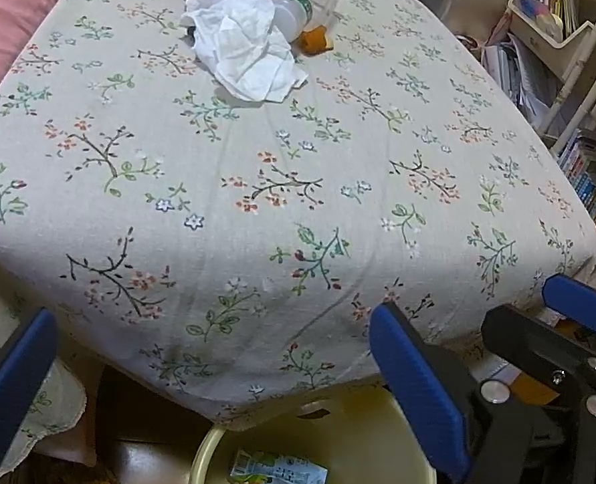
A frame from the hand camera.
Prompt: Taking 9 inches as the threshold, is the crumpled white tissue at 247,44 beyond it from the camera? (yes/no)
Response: Yes.

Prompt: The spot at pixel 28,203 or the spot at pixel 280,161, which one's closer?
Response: The spot at pixel 28,203.

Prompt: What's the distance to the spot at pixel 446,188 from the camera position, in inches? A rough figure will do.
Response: 11 inches.

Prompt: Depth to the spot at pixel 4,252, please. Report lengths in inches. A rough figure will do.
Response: 7 inches.

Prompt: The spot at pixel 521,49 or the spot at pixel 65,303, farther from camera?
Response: The spot at pixel 521,49.

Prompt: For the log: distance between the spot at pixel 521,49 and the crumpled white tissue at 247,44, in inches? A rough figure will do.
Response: 38 inches.

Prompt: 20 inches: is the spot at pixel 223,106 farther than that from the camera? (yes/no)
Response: No.

